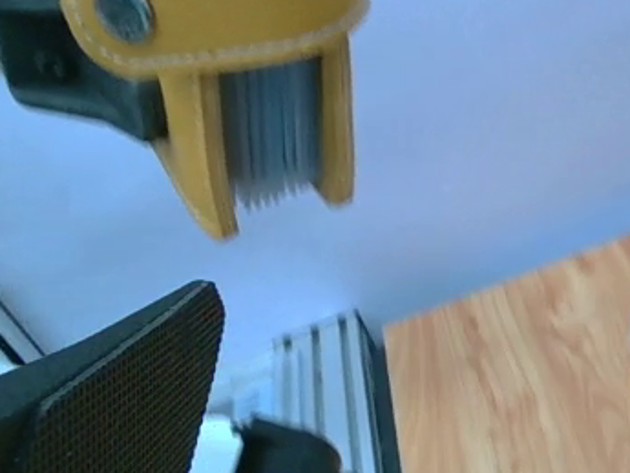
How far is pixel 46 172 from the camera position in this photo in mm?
724

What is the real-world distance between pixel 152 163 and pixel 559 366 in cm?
39.2

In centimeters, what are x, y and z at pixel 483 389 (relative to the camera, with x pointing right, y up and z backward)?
(14.1, -12.8, -64.7)

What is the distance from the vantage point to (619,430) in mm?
551

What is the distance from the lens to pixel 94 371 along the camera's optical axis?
0.352ft

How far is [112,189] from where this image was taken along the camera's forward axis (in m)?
0.73

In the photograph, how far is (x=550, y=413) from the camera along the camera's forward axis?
593 mm

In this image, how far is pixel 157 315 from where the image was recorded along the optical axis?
0.431ft

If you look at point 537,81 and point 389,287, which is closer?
point 537,81

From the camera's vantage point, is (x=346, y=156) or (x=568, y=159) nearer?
(x=346, y=156)

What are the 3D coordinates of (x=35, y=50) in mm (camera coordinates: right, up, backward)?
(-66, 46, -203)

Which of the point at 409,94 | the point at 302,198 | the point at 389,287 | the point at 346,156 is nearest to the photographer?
the point at 346,156

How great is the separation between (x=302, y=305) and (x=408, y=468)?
0.23 m

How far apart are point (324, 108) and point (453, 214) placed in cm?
62.8

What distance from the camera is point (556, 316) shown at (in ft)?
2.22

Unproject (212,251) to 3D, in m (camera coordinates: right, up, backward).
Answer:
(-0.091, -0.013, -0.769)

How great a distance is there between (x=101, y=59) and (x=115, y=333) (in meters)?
0.04

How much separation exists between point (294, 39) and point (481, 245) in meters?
0.67

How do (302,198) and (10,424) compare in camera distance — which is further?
(302,198)

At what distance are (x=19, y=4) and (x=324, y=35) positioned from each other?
0.357ft

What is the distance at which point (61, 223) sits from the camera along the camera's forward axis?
2.461 ft

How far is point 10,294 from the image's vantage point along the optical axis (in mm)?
789

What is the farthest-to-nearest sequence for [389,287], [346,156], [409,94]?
[389,287]
[409,94]
[346,156]
